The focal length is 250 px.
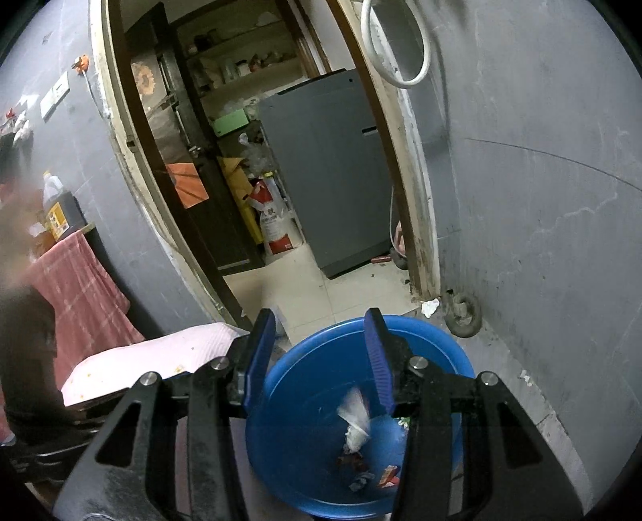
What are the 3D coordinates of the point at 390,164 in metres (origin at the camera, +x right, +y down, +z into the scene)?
(0.229, -0.278, 0.700)

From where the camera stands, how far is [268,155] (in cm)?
146.1

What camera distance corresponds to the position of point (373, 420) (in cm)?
41.1

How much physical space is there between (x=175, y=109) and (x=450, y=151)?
55.62 inches

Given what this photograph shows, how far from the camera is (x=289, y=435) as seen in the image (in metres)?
0.295

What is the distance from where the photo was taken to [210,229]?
1.434 meters

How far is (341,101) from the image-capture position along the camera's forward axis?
831 millimetres

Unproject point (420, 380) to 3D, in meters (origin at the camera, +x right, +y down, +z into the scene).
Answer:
(0.033, 0.039, 0.065)

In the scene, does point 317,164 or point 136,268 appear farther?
point 317,164

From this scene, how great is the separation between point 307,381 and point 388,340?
0.302 metres

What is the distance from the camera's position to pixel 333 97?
2.687 ft

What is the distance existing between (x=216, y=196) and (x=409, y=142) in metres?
1.132

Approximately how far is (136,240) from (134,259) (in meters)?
0.065

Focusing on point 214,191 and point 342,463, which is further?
point 214,191

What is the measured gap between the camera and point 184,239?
2.170 ft

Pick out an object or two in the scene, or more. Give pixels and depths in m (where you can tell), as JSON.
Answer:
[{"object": "pale wrapper", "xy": [355, 413], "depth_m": 0.387}, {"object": "red checked cloth", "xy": [80, 288]}, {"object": "sack", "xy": [273, 224], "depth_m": 1.549}, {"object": "blue basin", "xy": [289, 421], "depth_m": 0.305}, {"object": "grey wall", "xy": [542, 200]}]

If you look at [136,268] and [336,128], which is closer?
[136,268]

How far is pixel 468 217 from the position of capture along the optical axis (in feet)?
1.986
